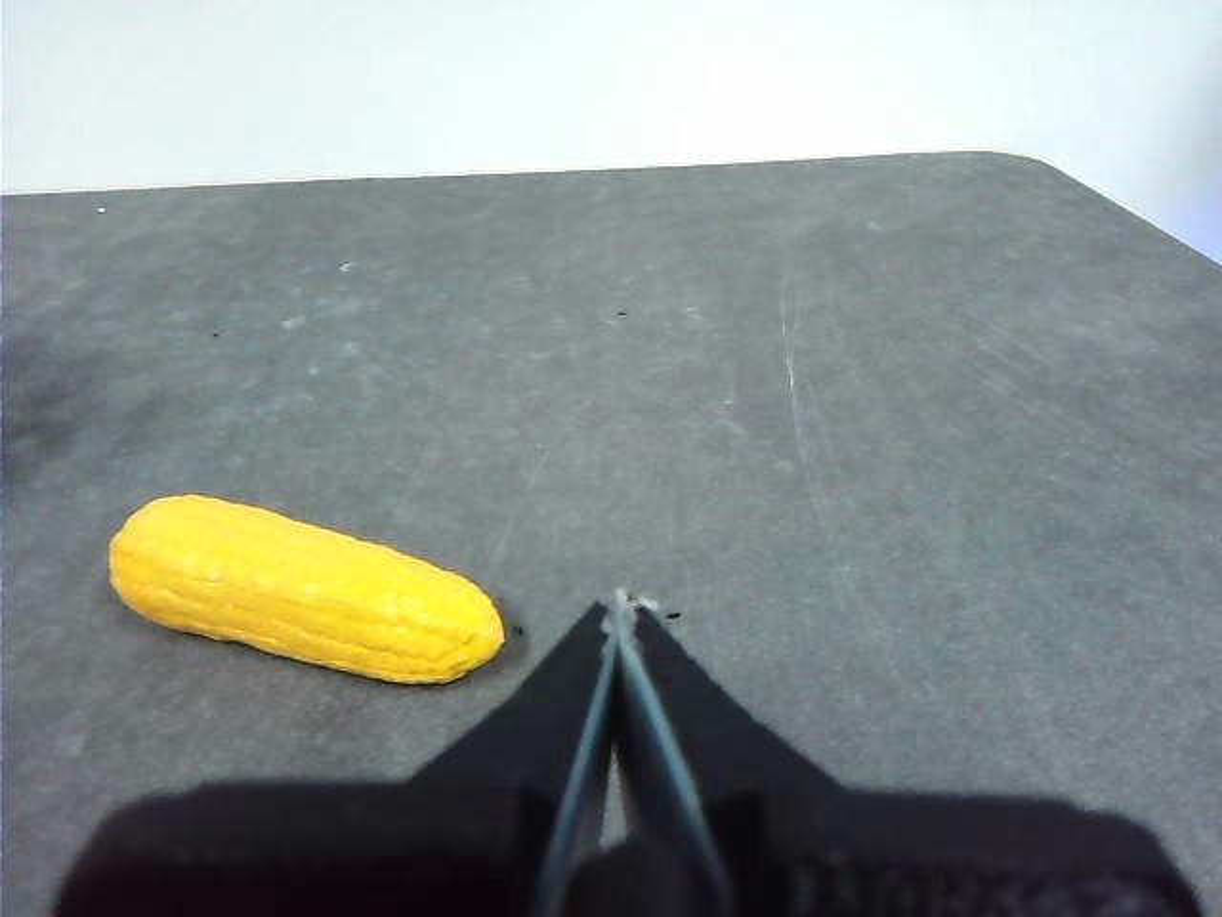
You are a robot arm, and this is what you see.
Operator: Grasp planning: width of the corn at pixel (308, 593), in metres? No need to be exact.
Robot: About 0.04 metres.
